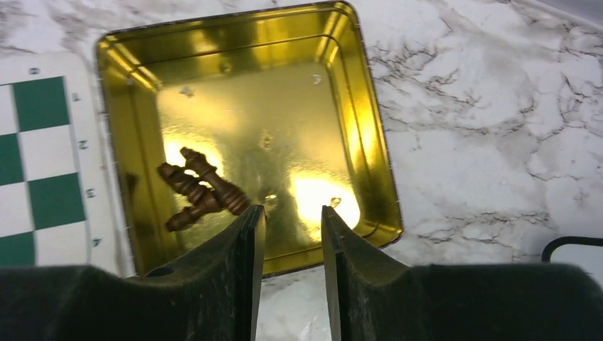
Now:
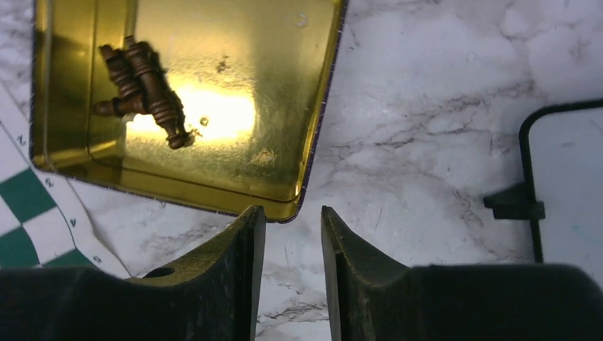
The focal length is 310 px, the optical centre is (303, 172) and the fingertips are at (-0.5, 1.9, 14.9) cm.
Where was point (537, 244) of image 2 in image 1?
out of view
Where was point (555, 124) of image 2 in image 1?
[576, 253]
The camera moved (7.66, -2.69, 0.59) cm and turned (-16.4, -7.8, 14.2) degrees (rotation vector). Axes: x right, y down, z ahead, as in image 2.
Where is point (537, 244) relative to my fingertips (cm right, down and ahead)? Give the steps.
Match in image 1: out of view, so can't triangulate
Depth: about 23.3 cm
Right of the camera: about 17.9 cm
Down from the camera: about 5.5 cm
From the fingertips = (right, down, depth) - fingertips = (17.9, 5.5, 23.3) - (-0.5, 1.9, 14.9) = (18.4, 3.6, 8.4) cm
Would closing now pinch that exact spot? no
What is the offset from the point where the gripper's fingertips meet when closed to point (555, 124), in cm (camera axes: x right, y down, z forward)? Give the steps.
Match in image 1: (576, 253)
Lens distortion: small
Corrected for the turn = (576, 253) rotated by (16.4, 7.8, -14.2) degrees = (663, 84)
Shift in x = 663 - 555 = 108 px
Pixels from centre = 663 - 303 = 360 px
Depth = (focal length * move right - pixels from centre * move ahead) / shift = (310 * 7.66 - 360 * 0.59) / 108 = (2374.6 - 212.4) / 108 = 2162.2 / 108 = 20.0 cm
Right of the camera: about 16.6 cm
Down from the camera: about -3.1 cm
From the fingertips = (right, down, depth) - fingertips = (16.6, -3.1, 20.0) - (-0.5, 1.9, 14.9) = (17.1, -5.0, 5.1) cm
Would closing now pinch that exact spot? no
